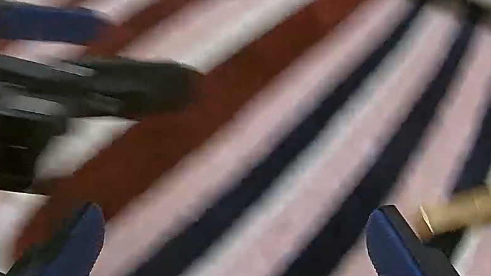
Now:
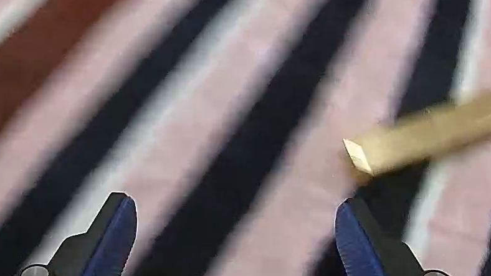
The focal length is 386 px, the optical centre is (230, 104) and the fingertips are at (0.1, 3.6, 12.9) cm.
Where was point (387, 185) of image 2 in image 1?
[438, 243]
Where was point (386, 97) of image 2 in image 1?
[443, 185]
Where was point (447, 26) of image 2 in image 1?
[489, 137]
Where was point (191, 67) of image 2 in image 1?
[318, 150]
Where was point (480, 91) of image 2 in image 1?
out of view
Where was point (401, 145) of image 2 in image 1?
[452, 214]
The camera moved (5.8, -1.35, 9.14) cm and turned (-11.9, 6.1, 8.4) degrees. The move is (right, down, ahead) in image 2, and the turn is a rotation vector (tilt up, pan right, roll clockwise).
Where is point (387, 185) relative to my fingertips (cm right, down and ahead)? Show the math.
Match in image 1: (438, 243)
Lens distortion: too large to triangulate
Depth by eye ≈ 16.5 cm
Right of the camera ≈ 7.3 cm
Down from the camera ≈ 3.8 cm
From the fingertips = (right, down, depth) − fingertips = (7.3, 3.8, 16.5) − (0.1, 3.6, 12.9) = (7.2, 0.2, 3.6) cm
Would the fingertips close on that exact spot? no
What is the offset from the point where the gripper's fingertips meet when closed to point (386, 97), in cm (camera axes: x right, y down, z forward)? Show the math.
Match in image 1: (443, 185)
Lens distortion: too large to triangulate
Depth by eye ≈ 18.9 cm
Right of the camera ≈ 8.1 cm
Down from the camera ≈ -0.3 cm
From the fingertips = (right, down, depth) − fingertips = (8.1, -0.3, 18.9) − (0.1, 3.6, 12.9) = (8.0, -3.9, 6.0) cm
Would the fingertips close on that exact spot? no
